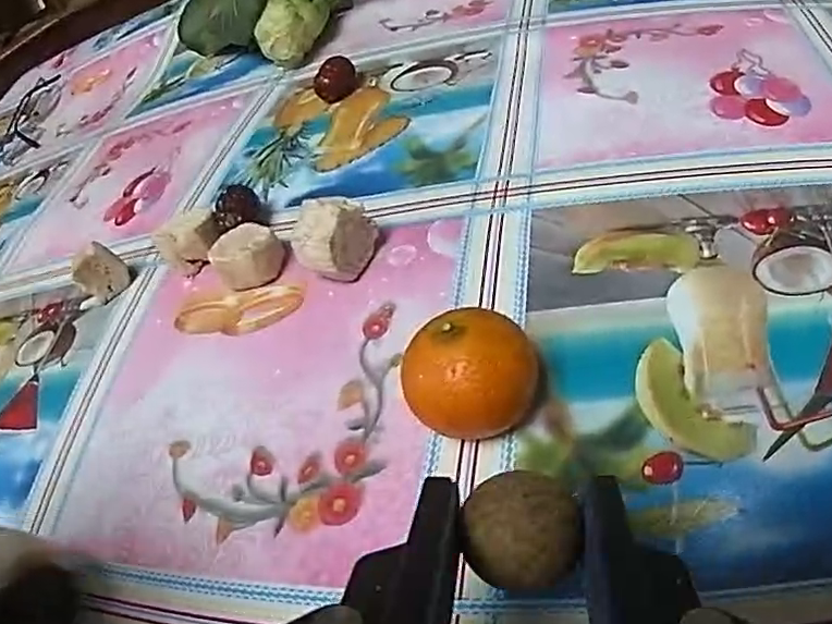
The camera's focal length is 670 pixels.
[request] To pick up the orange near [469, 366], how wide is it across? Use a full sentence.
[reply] The true width of the orange near [469, 366] is 3.1 cm.
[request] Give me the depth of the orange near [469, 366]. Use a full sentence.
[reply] The range from the camera to the orange near [469, 366] is 14.3 cm.
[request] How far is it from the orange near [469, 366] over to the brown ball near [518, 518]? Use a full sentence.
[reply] The distance separating the orange near [469, 366] and the brown ball near [518, 518] is roughly 4.4 cm.
